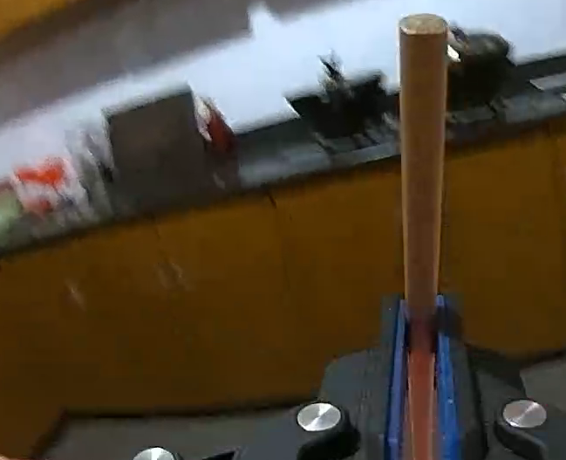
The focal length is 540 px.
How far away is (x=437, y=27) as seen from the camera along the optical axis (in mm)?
71

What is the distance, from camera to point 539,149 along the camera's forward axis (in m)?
1.239

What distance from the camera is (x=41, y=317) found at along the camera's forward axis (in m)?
1.811

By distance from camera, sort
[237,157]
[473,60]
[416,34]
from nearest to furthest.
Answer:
[416,34], [473,60], [237,157]

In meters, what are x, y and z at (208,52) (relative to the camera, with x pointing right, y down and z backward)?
(-0.301, -0.652, -1.954)

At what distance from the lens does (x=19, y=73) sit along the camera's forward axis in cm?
221.2

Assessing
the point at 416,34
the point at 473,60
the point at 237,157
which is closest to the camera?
the point at 416,34

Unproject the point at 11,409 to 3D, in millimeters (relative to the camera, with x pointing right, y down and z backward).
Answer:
(-1008, 645, -1689)

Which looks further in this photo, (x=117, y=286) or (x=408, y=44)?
(x=117, y=286)

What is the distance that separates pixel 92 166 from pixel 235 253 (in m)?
0.931

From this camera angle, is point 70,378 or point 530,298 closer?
point 530,298

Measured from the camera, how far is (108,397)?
6.080ft

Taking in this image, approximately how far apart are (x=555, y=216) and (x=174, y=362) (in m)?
1.248

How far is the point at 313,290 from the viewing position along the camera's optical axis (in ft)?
4.949

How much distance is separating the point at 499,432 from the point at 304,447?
0.030 meters

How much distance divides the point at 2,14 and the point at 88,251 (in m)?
0.965

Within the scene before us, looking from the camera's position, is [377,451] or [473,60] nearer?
[377,451]

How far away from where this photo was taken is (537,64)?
1649 millimetres

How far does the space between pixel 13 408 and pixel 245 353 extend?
0.922 metres

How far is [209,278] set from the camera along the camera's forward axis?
157.6 centimetres

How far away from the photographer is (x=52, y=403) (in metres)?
1.897

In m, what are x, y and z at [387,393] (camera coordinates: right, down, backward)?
(0.017, 0.029, -0.090)

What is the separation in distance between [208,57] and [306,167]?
0.794 meters
